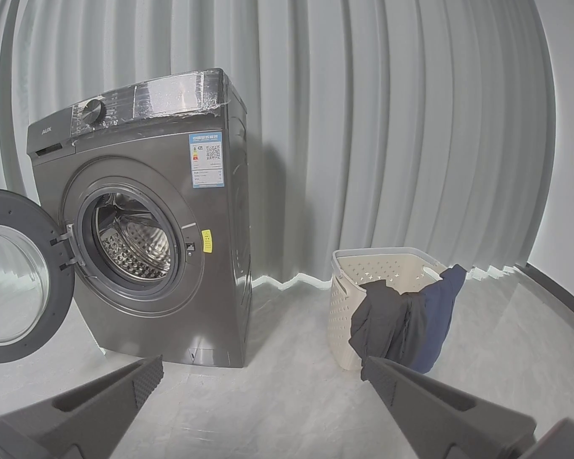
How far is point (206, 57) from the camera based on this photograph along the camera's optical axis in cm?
77.4

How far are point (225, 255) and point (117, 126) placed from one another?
383 mm

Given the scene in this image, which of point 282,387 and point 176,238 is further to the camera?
point 282,387

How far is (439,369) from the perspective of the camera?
640 mm

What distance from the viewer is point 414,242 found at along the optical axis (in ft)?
3.909

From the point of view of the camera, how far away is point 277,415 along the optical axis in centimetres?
50.7

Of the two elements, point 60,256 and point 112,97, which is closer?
point 112,97

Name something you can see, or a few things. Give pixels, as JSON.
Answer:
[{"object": "basket", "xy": [369, 279]}]

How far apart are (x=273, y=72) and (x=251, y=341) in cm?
113.5

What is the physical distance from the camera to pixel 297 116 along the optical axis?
2.972 feet

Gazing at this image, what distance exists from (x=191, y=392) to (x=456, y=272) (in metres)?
0.925

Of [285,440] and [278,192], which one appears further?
[278,192]

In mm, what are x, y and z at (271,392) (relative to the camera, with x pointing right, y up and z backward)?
(-36, -515, -580)

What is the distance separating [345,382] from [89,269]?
0.899 metres

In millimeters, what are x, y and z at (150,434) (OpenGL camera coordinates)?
(-371, -577, -379)

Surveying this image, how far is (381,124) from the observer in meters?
0.918

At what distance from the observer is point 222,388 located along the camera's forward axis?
57.2 centimetres

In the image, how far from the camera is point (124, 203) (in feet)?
2.333
